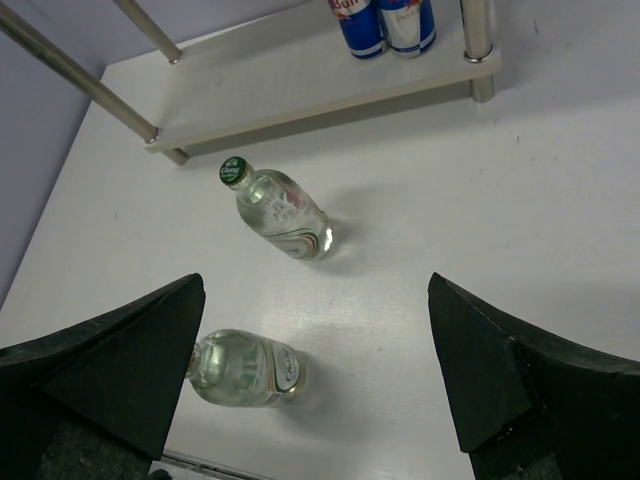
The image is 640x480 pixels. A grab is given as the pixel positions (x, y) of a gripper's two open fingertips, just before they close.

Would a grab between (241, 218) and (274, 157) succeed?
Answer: Yes

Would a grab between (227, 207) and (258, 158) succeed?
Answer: Yes

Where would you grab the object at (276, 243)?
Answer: [[232, 208], [255, 161]]

